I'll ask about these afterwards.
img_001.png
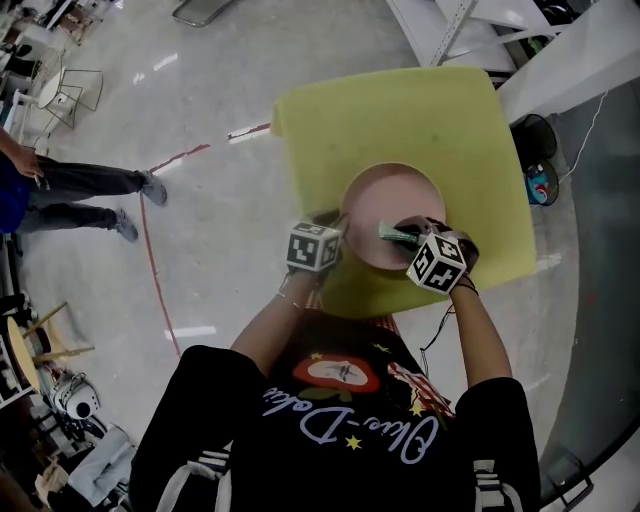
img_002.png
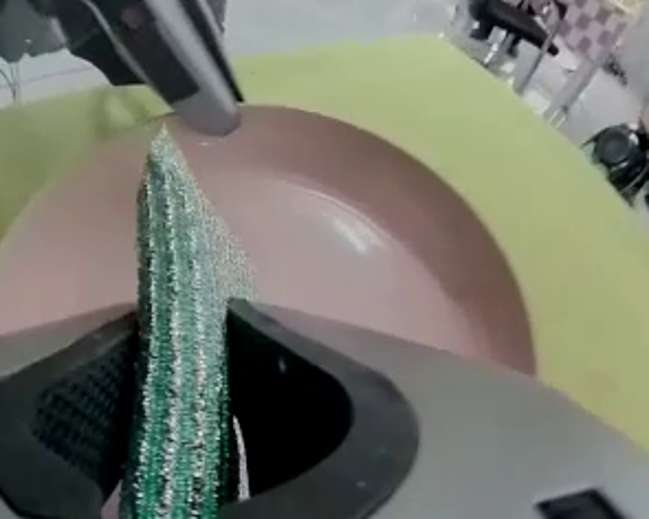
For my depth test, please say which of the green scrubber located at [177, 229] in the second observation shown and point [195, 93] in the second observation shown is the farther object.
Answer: point [195, 93] in the second observation shown
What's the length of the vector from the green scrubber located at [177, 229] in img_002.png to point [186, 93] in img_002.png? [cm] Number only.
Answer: 9.2
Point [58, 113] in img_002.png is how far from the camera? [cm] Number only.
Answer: 16.0
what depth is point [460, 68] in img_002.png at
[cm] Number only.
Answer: 36.8
